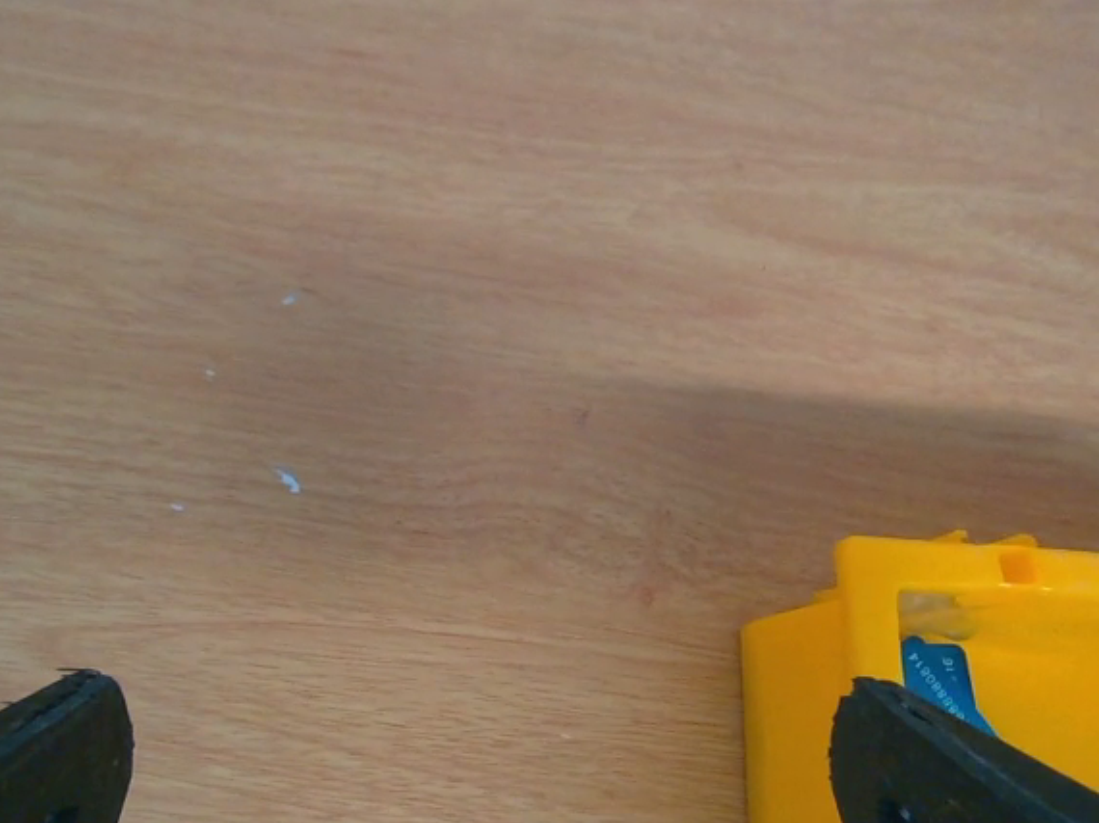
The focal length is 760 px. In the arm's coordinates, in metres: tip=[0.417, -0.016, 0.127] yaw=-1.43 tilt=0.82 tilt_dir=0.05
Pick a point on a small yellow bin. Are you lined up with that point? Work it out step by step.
Small yellow bin: pixel (1011, 602)
Spot straight below the gripper: (441, 728)
Gap right in the image ≈ 0.116 m
Gap up in the image ≈ 0.025 m
Image right, in the arm's axes = (cos(yaw), sin(yaw)) = (cos(-1.43), sin(-1.43)) = (0.140, -0.990)
Image up, in the arm's axes = (-sin(yaw), cos(yaw)) = (0.990, 0.140)
Move = gap right × image right + gap up × image up = 0.116 × (0.140, -0.990) + 0.025 × (0.990, 0.140) = (0.041, -0.111) m
New position = tip + move = (0.417, -0.016) + (0.041, -0.111) = (0.458, -0.127) m
Length of the move = √(0.041² + (-0.111)²) = 0.118 m
Lined up (within 0.02 m)? 0.118 ≥ 0.02, so no
